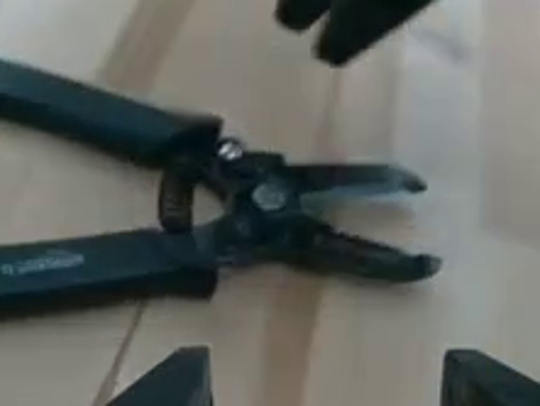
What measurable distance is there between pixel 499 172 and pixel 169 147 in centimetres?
11.0

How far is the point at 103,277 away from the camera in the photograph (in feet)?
0.642

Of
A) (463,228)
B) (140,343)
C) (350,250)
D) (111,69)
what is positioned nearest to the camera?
(140,343)

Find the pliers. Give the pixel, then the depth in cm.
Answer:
(118, 265), 19.9 cm

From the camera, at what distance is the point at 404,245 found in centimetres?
23.3

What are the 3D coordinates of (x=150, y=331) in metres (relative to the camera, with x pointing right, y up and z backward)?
(-0.030, -0.032, -0.197)

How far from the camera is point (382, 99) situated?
0.282 meters

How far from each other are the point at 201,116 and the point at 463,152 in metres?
0.089

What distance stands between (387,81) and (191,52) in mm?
71

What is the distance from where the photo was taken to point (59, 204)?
0.221 meters

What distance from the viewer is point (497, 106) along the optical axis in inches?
11.46

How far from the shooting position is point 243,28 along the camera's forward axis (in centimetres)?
29.8

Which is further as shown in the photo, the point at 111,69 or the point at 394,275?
the point at 111,69

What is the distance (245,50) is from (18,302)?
136 mm

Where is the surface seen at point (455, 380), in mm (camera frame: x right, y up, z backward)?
(23, -22, -100)

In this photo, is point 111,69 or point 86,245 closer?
point 86,245

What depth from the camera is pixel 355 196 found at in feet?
0.789

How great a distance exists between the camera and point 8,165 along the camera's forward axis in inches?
8.98
